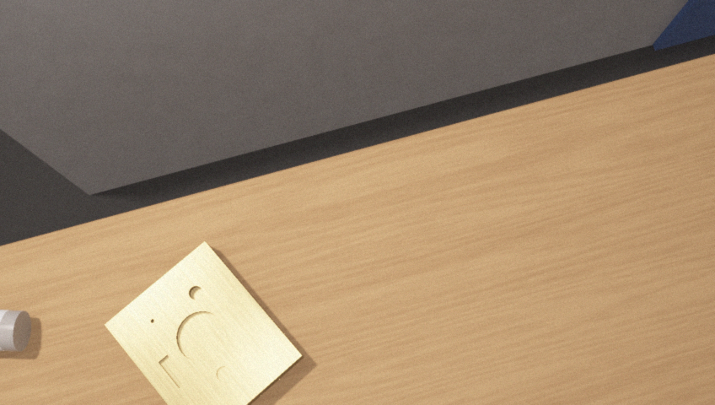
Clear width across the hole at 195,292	1.5 cm
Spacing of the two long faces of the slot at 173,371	1.2 cm
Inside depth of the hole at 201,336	0.6 cm
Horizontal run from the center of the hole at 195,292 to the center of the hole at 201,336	4.6 cm
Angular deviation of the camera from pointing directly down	15°
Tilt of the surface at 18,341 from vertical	0°
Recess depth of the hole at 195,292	1.0 cm
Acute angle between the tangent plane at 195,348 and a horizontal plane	0°
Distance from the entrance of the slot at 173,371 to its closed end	0.5 cm
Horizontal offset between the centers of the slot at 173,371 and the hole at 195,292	8.3 cm
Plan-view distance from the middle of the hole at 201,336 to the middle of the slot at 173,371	4.5 cm
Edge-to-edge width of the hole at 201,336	5.1 cm
